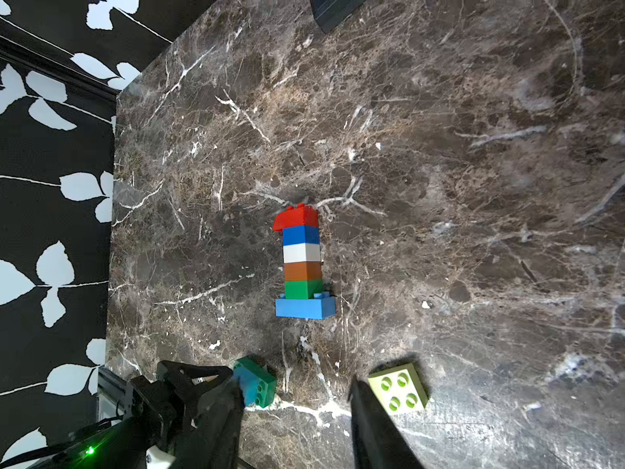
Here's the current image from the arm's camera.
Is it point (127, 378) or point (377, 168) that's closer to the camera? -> Point (377, 168)
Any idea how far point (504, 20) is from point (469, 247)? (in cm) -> Approx. 18 centimetres
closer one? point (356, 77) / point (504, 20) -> Point (504, 20)
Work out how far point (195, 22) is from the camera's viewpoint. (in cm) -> Approx. 51 centimetres
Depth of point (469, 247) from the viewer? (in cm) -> Approx. 24 centimetres
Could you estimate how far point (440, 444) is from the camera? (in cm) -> Approx. 24 centimetres
